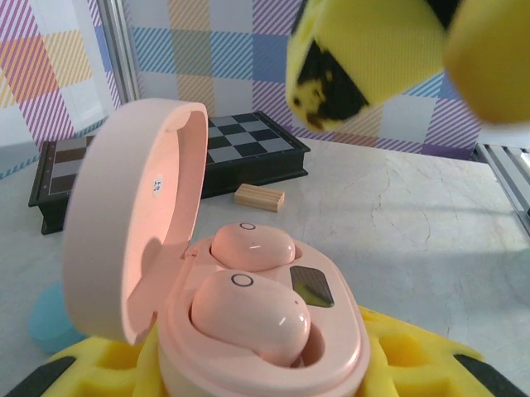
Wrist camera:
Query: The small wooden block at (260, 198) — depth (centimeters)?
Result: 42 centimeters
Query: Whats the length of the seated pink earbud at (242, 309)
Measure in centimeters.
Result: 2 centimeters
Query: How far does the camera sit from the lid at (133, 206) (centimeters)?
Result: 4 centimeters
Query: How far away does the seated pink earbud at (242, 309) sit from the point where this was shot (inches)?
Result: 2 inches
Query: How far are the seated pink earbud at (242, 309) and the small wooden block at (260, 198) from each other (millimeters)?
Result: 363 millimeters
